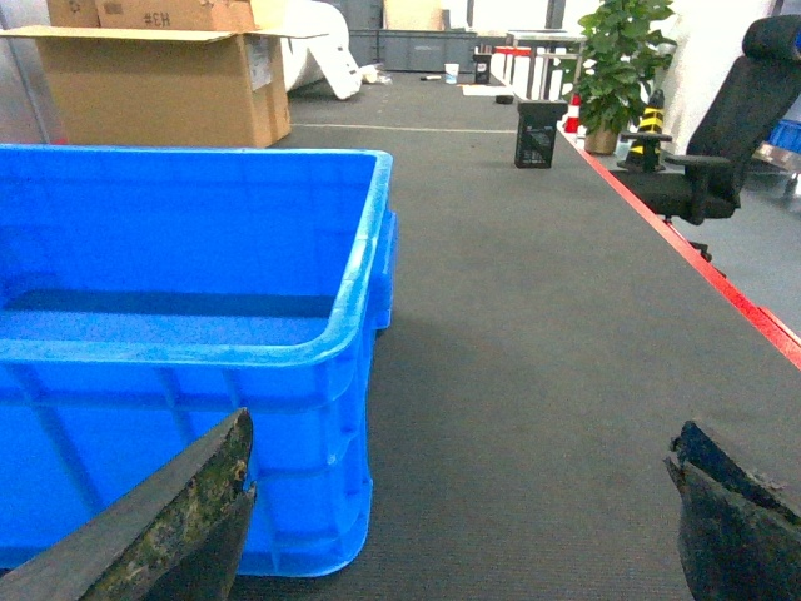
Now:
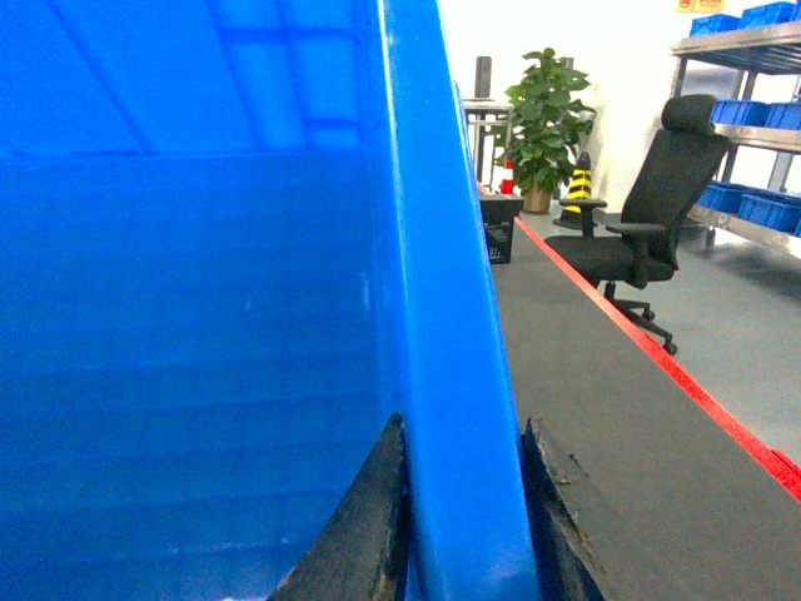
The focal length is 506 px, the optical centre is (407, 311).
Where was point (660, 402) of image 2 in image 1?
[666, 272]
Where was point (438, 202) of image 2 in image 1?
out of view
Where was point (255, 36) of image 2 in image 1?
out of view
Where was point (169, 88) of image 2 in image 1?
out of view
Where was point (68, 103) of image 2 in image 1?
out of view
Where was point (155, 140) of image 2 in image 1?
out of view
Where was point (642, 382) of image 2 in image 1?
[653, 258]
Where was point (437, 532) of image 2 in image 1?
moved
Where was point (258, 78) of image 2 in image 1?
out of view
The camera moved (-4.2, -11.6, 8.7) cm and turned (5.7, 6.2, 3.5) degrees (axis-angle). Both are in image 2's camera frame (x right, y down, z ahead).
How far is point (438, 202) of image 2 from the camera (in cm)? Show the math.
Same point in image 1: out of view, so can't triangulate
Estimated depth ≈ 9.1 cm
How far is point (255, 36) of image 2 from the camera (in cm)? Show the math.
Same point in image 1: out of view, so can't triangulate
Estimated depth ≈ 21.6 cm
